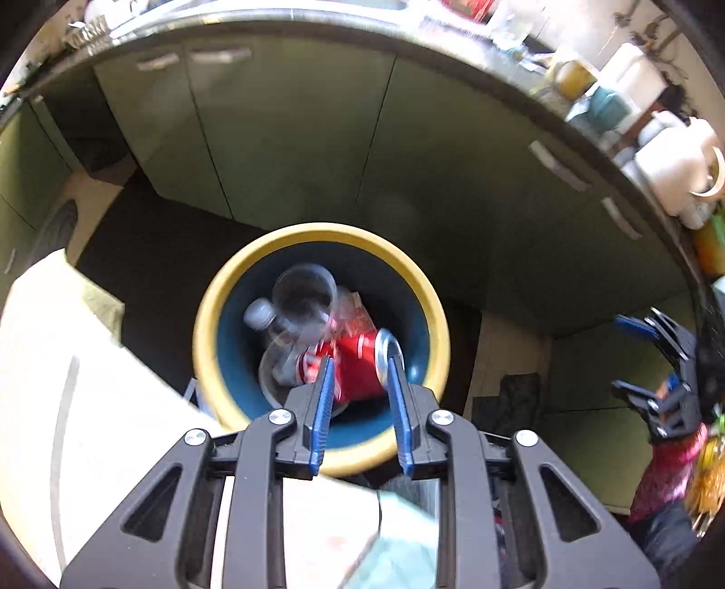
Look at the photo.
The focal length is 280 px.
Query: How far apart, point to point, are point 234,356 and point 580,171? (in mm) Leave out the unit.
Result: 577
Query: Which one is more distant from the lens: point 475,116 or point 241,283?
Result: point 475,116
Query: I need the depth offset of point 500,270 relative to point 513,251, please. (in mm) Leave out the unit.
Result: 94
Query: Identify whichever of point 234,356 and point 580,171 lies farther from the camera.
Result: point 580,171
